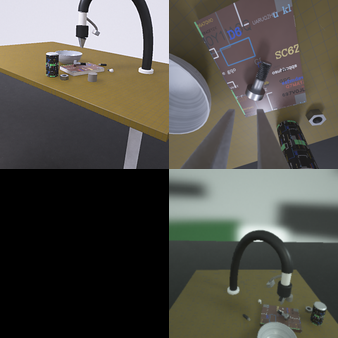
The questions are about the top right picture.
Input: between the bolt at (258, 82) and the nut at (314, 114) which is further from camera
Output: the nut
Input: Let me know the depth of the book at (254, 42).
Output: 6.9 inches
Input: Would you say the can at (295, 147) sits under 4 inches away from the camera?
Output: no
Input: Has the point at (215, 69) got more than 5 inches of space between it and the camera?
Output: yes
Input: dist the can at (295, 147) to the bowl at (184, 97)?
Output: 11.5 inches
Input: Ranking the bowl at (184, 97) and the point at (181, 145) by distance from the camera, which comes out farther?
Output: the point at (181, 145)
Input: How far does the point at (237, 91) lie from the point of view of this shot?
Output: 8.8 inches
